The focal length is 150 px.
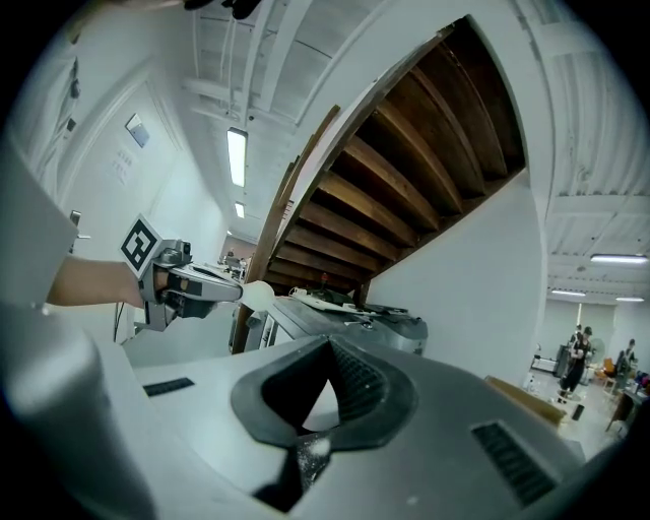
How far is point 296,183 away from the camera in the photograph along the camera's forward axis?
4.530 ft

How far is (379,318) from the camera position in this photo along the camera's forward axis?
3.366 feet

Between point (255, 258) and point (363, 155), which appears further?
point (255, 258)

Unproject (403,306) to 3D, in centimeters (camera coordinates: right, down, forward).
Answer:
(76.9, 47.1, 144.8)

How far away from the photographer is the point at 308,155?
3.689 feet

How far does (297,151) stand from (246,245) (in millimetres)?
4134

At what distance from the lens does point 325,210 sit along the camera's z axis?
3.907 ft

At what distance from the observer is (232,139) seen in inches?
45.06

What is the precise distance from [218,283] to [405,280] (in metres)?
1.649

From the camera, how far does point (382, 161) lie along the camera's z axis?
86.9 cm

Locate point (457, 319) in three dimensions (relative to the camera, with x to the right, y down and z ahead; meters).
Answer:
(1.040, 0.478, 0.978)

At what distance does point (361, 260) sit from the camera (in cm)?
168.6

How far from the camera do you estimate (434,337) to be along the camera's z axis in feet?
3.566

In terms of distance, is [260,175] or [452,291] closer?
[452,291]

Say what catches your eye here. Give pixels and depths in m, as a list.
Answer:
- wooden stair underside [406, 152]: 0.780 m

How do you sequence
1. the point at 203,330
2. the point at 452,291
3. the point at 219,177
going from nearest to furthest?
1. the point at 452,291
2. the point at 203,330
3. the point at 219,177

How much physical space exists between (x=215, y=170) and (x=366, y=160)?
2998 millimetres

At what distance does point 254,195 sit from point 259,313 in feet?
10.462
